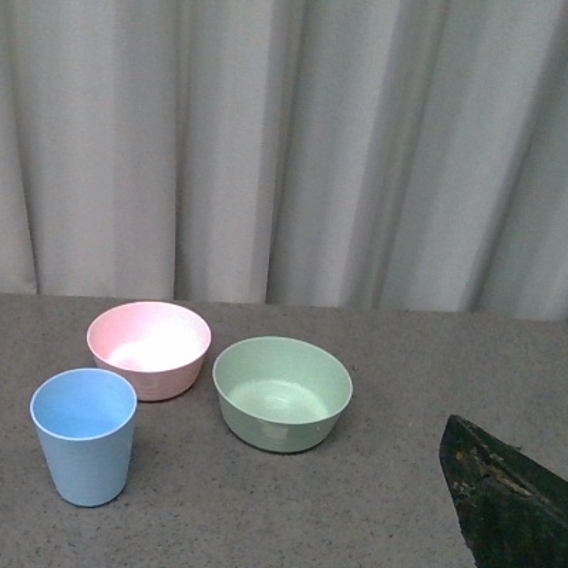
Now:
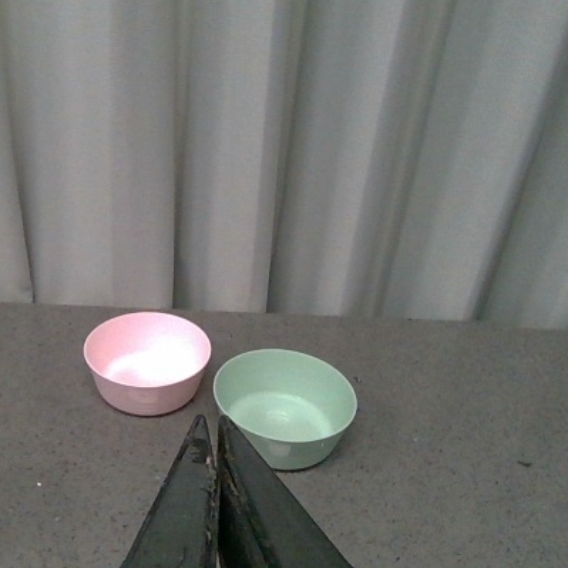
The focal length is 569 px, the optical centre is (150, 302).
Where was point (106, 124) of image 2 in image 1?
[109, 118]
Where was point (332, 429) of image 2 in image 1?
[327, 413]
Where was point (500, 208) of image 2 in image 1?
[494, 201]
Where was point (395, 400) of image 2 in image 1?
[390, 387]
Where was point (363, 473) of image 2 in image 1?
[358, 455]
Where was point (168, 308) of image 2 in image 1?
[170, 298]
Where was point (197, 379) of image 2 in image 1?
[197, 366]
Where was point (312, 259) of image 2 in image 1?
[311, 251]
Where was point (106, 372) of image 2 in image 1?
[108, 358]
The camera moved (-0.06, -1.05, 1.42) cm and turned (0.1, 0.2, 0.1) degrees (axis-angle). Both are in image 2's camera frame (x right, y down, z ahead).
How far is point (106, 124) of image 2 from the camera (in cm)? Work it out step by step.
In image 1: (109, 118)
Lens distortion: small
Without the rotation = (109, 118) rotated by (-0.1, -0.2, -0.1) degrees = (107, 119)
Shift in y = 119 - 124 = -5 px, too small to triangulate
Estimated depth ≈ 57.1 cm
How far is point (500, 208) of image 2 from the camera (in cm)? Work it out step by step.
In image 1: (494, 201)
Lens distortion: small
Without the rotation = (494, 201) rotated by (-0.1, -0.2, -0.1) degrees = (491, 202)
Shift in x = 491 - 500 = -9 px, too small to triangulate
Estimated depth ≈ 60.2 cm
